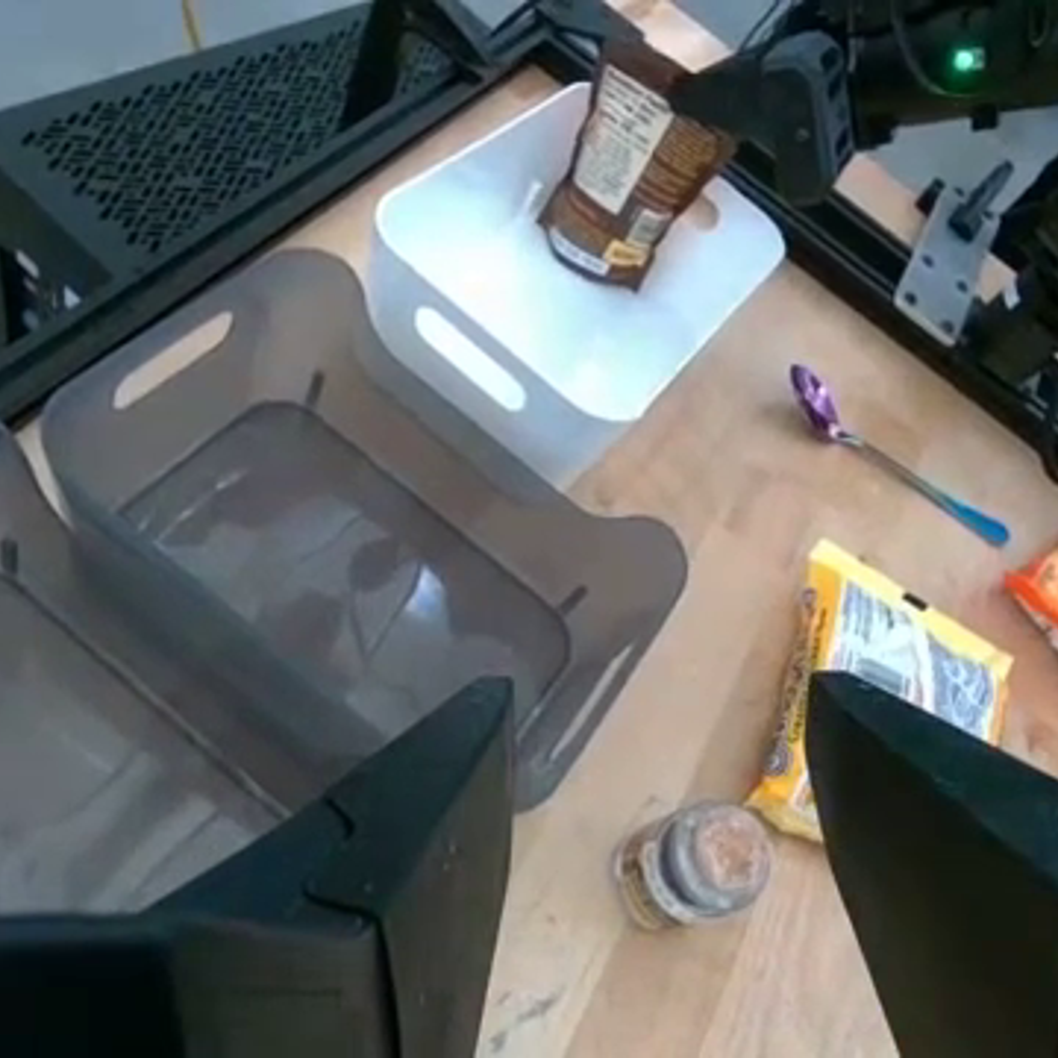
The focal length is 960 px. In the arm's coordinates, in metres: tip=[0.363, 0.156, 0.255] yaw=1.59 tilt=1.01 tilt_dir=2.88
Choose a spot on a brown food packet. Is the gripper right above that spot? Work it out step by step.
Brown food packet: at (618, 180)
Spot straight below the gripper: (275, 1016)
Gap right in the image ≈ 0.091 m
Gap up in the image ≈ 0.378 m
Image right, in the arm's axes = (cos(yaw), sin(yaw)) = (cos(1.59), sin(1.59)) = (-0.019, 1.000)
Image up, in the arm's axes = (-sin(yaw), cos(yaw)) = (-1.000, -0.019)
Move = gap right × image right + gap up × image up = 0.091 × (-0.019, 1.000) + 0.378 × (-1.000, -0.019) = (-0.380, 0.084) m
Target = tip + move = (0.363, 0.156) + (-0.380, 0.084) = (-0.017, 0.240) m
Distance to move = √((-0.380)² + 0.084²) = 0.389 m
Lined up (within 0.02 m)? 0.389 ≥ 0.02, so no
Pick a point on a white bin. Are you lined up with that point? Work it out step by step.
White bin: at (592, 295)
Spot straight below the gripper: (275, 1016)
Gap right in the image ≈ 0.105 m
Gap up in the image ≈ 0.363 m
Image right, in the arm's axes = (cos(yaw), sin(yaw)) = (cos(1.59), sin(1.59)) = (-0.019, 1.000)
Image up, in the arm's axes = (-sin(yaw), cos(yaw)) = (-1.000, -0.019)
Move = gap right × image right + gap up × image up = 0.105 × (-0.019, 1.000) + 0.363 × (-1.000, -0.019) = (-0.365, 0.098) m
Target = tip + move = (0.363, 0.156) + (-0.365, 0.098) = (-0.002, 0.254) m
Distance to move = √((-0.365)² + 0.098²) = 0.378 m
Lined up (within 0.02 m)? 0.378 ≥ 0.02, so no
